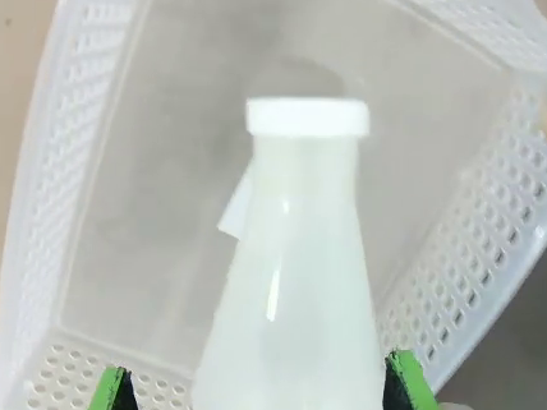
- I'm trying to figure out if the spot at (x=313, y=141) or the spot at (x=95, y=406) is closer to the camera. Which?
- The spot at (x=95, y=406) sits closer.
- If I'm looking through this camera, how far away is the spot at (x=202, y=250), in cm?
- 25.5 cm.
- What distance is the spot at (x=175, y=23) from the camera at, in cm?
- Roughly 20.5 cm.
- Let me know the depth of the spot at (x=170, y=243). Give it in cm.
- Roughly 25.2 cm from the viewpoint.
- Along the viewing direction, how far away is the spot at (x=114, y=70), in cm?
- Estimated at 20.8 cm.
